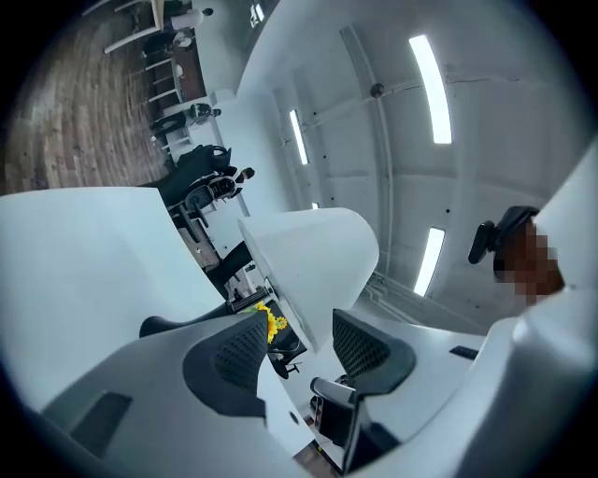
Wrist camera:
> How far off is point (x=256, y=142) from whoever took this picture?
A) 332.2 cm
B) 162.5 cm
A
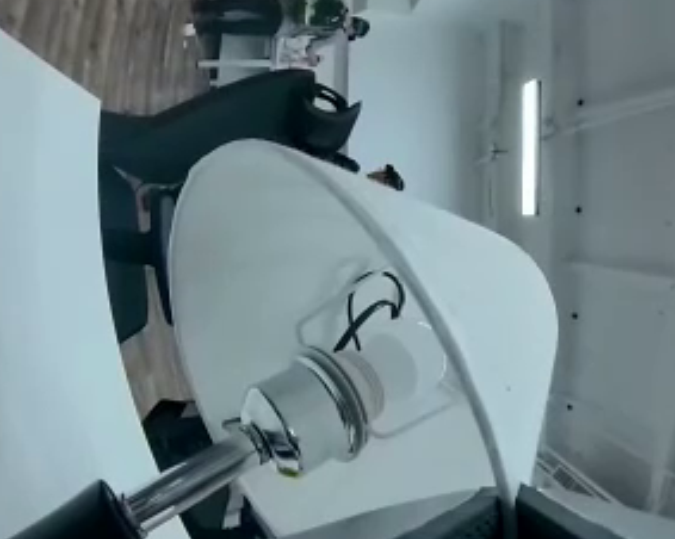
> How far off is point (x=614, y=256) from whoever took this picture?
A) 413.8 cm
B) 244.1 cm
B
